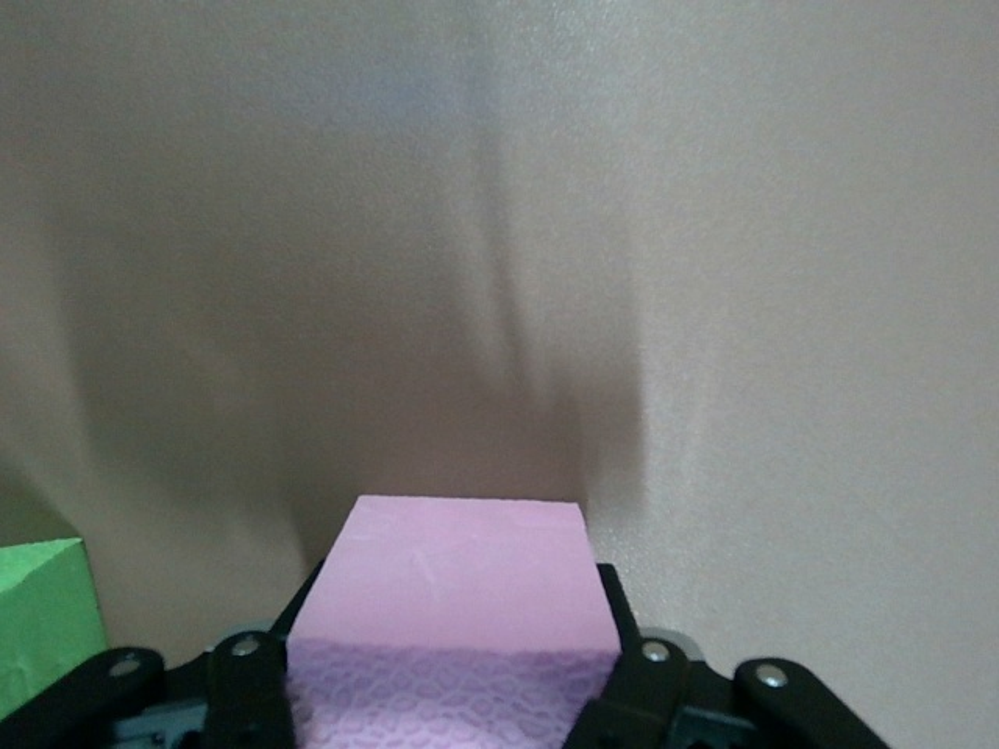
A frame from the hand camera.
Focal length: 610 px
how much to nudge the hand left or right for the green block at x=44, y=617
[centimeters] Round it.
left: 11 cm
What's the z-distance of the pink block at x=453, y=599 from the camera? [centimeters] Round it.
12 cm
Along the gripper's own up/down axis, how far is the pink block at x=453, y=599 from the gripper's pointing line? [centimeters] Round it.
up: 2 cm
